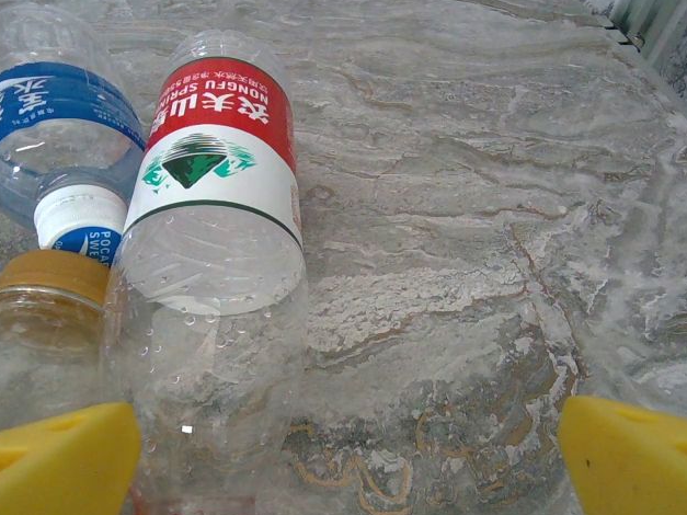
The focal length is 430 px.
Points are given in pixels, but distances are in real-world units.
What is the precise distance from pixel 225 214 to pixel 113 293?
40 mm

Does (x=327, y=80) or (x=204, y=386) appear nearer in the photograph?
(x=204, y=386)

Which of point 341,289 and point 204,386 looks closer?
point 204,386

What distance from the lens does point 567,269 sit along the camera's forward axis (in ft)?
0.64

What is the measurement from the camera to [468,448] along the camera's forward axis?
145mm

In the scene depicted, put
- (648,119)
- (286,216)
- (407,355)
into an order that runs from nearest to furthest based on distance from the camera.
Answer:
(286,216), (407,355), (648,119)

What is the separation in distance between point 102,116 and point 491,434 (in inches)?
7.55

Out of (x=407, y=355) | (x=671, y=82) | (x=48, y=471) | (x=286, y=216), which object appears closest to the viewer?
(x=48, y=471)

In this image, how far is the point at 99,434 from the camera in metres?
0.08

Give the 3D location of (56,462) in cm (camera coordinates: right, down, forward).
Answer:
(-4.7, 3.4, 6.9)

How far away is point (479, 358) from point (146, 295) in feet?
0.40

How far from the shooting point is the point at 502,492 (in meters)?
0.14

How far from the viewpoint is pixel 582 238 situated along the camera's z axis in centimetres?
20.5

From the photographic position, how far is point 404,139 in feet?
0.83

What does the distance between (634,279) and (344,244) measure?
0.13 metres

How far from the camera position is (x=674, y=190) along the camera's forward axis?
0.23 meters

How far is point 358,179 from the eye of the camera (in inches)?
9.03

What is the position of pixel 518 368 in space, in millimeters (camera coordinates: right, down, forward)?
(68, 43, 164)

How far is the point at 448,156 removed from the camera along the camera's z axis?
0.797ft

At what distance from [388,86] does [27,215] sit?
0.719 ft

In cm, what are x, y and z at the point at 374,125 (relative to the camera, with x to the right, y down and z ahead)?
(1.9, -8.0, 26.0)

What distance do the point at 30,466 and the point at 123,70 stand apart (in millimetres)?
304

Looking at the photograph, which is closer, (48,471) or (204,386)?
(48,471)
